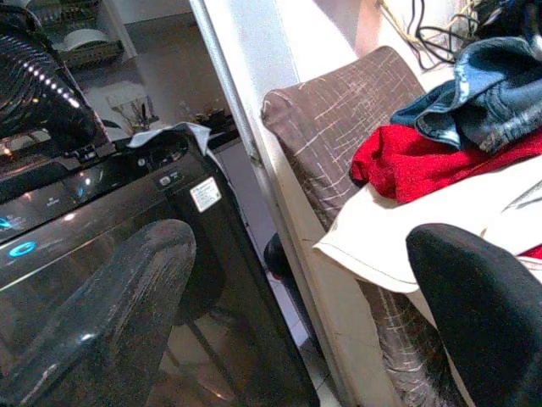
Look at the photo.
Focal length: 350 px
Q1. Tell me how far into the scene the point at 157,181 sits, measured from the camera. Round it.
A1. ~59 centimeters

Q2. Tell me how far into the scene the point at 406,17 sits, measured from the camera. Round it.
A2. ~77 centimeters

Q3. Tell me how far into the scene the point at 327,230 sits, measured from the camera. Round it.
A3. ~53 centimeters

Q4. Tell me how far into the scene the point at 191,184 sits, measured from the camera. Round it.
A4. ~62 centimeters

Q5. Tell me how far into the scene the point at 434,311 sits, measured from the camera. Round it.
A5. ~9 centimeters

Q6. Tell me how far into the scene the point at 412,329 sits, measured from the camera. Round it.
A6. ~51 centimeters

